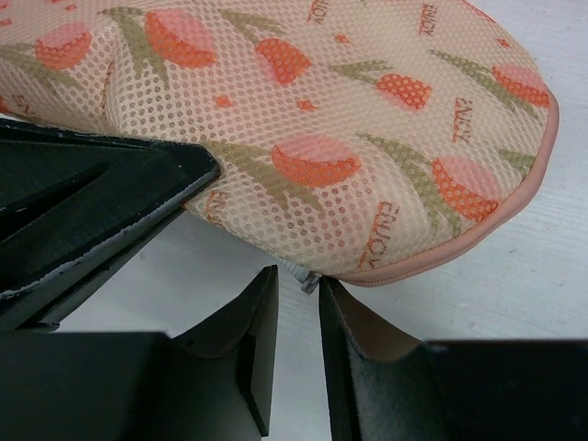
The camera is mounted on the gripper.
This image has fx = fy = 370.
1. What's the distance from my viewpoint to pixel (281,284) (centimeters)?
23.7 centimeters.
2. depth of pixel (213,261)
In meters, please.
0.249 meters.
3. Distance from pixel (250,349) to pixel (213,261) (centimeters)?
18.0 centimeters.
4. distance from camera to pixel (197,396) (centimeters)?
4.0 centimeters.
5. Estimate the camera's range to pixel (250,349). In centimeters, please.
7.5 centimeters.
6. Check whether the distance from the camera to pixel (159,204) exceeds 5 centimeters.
Yes.
